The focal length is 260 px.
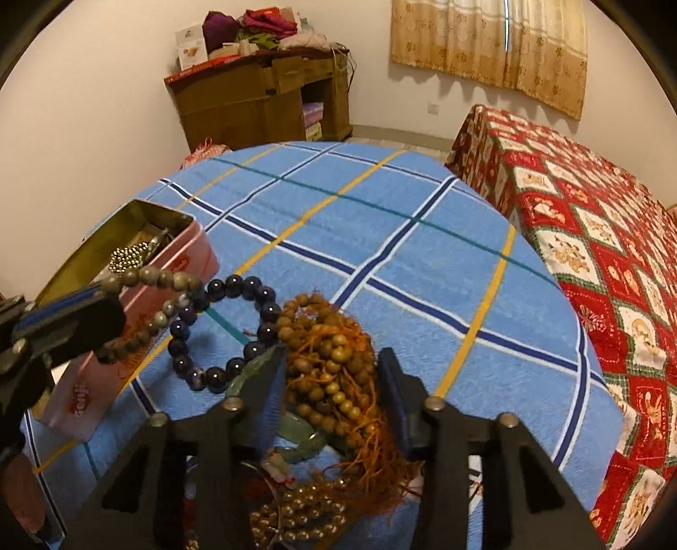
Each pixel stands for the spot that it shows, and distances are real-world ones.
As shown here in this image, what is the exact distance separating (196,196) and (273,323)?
0.217 m

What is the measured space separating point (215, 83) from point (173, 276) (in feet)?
4.079

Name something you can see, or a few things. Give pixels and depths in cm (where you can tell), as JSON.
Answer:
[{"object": "blue checked cloth", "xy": [381, 262], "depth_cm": 17.5}, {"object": "dark purple bead bracelet", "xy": [224, 330]}]

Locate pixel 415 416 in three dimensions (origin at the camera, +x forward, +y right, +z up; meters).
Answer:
(0.071, 0.026, -0.039)

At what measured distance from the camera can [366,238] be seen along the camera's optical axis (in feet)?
0.631

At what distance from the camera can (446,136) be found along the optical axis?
164.0cm

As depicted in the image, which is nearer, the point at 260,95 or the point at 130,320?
the point at 130,320

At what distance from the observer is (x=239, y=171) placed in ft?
0.953

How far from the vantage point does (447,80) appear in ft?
4.180

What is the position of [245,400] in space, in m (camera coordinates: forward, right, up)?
(0.077, -0.028, -0.037)

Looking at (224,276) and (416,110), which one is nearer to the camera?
(224,276)

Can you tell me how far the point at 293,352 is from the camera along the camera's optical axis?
10.8 centimetres

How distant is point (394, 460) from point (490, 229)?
193mm

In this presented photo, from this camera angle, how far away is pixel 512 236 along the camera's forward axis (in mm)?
182

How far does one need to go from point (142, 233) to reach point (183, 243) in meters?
0.144

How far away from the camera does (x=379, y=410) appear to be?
0.305 ft

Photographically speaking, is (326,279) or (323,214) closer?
(326,279)

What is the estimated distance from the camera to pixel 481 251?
0.172 metres
